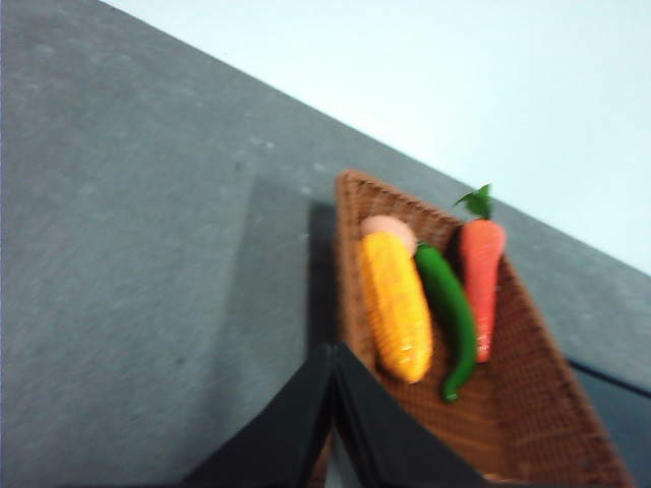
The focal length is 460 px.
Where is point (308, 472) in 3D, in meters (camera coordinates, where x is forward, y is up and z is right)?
(0.087, -0.043, -0.005)

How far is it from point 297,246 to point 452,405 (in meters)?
0.181

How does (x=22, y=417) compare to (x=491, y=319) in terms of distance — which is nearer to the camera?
(x=22, y=417)

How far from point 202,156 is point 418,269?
0.771 feet

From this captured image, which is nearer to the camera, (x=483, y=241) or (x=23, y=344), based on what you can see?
(x=23, y=344)

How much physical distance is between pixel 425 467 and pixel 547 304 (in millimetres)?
589

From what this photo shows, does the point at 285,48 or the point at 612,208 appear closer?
the point at 285,48

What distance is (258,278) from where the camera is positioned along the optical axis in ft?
1.156

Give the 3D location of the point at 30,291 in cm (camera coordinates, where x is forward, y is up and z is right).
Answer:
(25.0, -2.5, -16.3)

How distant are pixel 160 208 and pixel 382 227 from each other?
189 mm

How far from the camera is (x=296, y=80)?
70.5cm

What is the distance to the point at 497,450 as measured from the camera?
1.078ft

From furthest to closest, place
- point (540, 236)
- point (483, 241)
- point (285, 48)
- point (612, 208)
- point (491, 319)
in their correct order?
point (612, 208) → point (540, 236) → point (285, 48) → point (483, 241) → point (491, 319)

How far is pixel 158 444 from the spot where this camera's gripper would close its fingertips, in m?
0.147

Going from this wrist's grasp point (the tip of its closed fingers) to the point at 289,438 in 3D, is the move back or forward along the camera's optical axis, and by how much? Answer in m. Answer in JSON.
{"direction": "back", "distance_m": 0.046}

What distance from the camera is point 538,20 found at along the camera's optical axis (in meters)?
0.671

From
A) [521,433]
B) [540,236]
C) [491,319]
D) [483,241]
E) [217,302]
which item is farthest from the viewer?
[540,236]

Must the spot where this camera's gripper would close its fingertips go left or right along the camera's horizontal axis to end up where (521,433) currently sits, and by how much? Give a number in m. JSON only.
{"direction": "right", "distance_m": 0.135}

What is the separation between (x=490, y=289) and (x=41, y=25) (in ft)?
1.754

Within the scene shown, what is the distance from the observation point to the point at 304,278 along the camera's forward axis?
0.380 metres

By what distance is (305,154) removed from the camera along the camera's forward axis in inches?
22.81

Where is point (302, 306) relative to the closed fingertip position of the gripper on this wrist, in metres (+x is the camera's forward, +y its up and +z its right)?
(0.229, -0.018, -0.024)

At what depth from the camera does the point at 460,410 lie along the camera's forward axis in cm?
34.0

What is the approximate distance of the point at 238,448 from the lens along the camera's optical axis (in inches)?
2.94

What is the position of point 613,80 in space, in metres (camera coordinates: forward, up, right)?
(0.729, 0.258, 0.441)

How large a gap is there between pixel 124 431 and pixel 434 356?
0.774 feet

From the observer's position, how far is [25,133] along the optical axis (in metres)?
0.346
